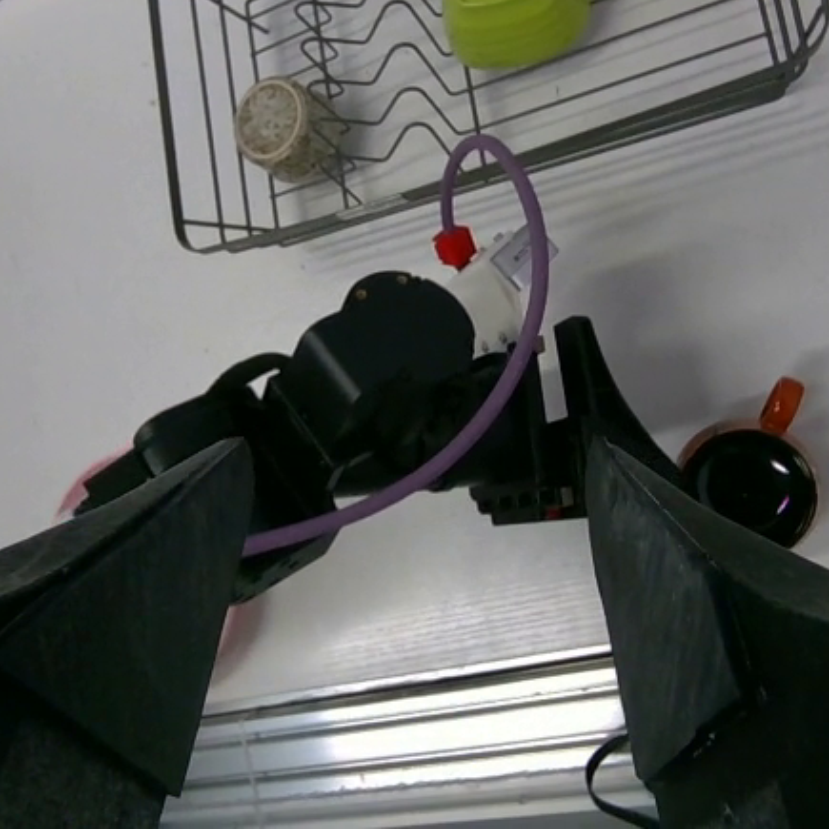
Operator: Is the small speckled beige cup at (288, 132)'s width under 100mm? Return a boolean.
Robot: True
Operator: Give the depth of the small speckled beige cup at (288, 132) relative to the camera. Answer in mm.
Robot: 529mm.
